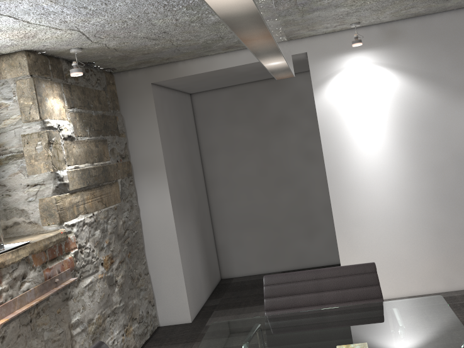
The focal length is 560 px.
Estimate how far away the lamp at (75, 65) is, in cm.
345.5
